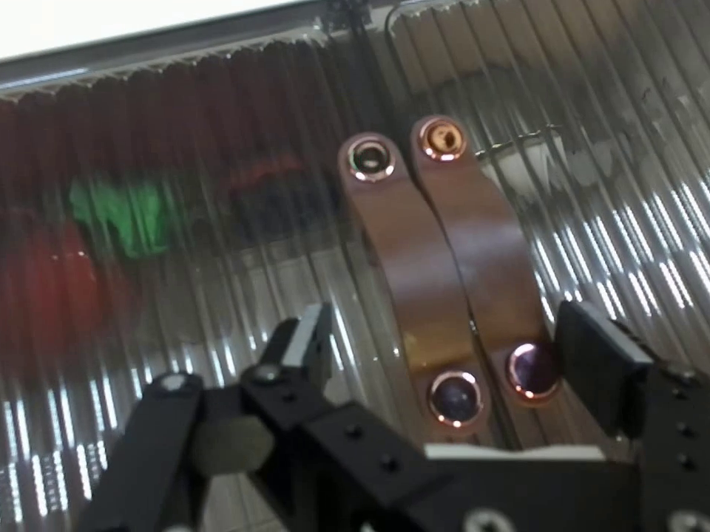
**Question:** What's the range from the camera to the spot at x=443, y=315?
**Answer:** The camera's distance to the spot at x=443, y=315 comes out to 16.0cm.

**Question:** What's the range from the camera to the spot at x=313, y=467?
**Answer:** The camera's distance to the spot at x=313, y=467 comes out to 9.5cm.

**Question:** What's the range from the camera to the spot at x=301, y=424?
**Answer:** The camera's distance to the spot at x=301, y=424 comes out to 9.7cm.

